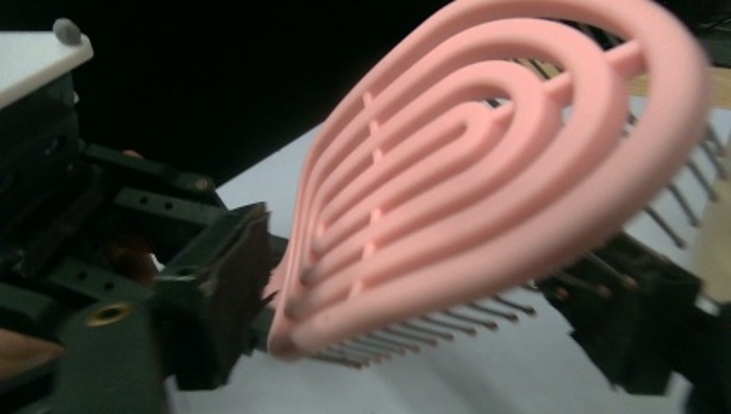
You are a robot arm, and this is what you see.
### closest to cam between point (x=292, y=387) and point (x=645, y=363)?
point (x=645, y=363)

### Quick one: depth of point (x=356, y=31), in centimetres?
118.9

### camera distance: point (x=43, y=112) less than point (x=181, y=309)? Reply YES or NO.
NO

